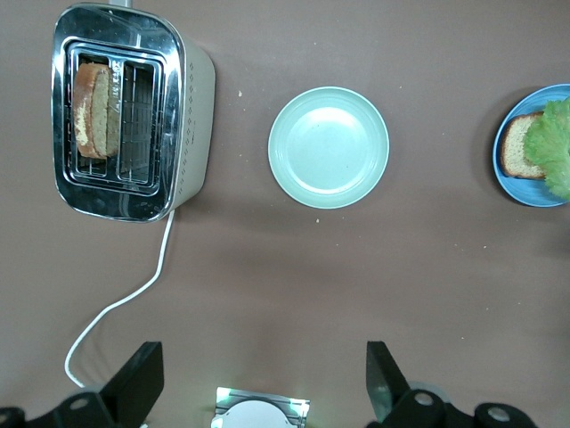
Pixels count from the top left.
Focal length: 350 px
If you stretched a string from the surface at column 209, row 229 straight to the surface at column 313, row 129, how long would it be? Somewhere around 257 millimetres.
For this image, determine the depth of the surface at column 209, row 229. Approximately 634 millimetres.
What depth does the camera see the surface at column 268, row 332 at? The camera is 687 millimetres from the surface at column 268, row 332.
